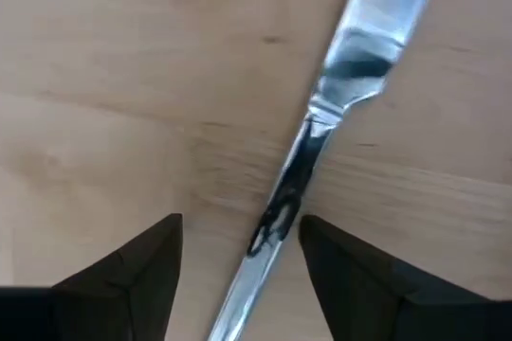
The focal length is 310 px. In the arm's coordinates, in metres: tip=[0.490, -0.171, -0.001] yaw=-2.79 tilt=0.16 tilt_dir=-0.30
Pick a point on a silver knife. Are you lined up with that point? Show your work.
Silver knife: at (291, 193)
Spot straight below the gripper: (244, 223)
Offset right in the picture ≈ 0.015 m
Offset up in the picture ≈ 0.012 m
Picture right, in the arm's axes = (cos(yaw), sin(yaw)) = (cos(-2.79), sin(-2.79)) = (-0.939, -0.344)
Picture up, in the arm's axes = (-sin(yaw), cos(yaw)) = (0.344, -0.939)
Move = offset right × picture right + offset up × picture up = 0.015 × (-0.939, -0.344) + 0.012 × (0.344, -0.939) = (-0.010, -0.016) m
Target = tip + move = (0.490, -0.171) + (-0.010, -0.016) = (0.480, -0.187) m
Distance to move = √((-0.010)² + (-0.016)²) = 0.019 m
Lined up (within 0.02 m)? 0.019 < 0.02, so yes
